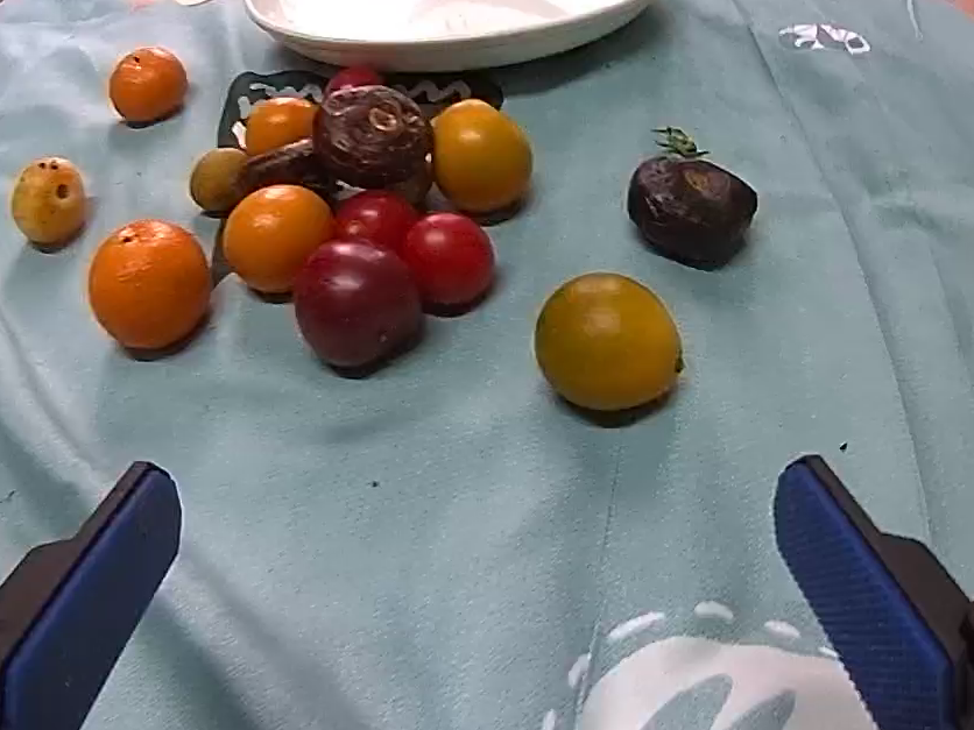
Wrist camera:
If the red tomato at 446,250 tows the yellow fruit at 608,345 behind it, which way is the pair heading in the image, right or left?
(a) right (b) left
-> (b)
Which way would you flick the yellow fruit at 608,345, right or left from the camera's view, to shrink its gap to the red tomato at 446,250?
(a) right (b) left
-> (b)
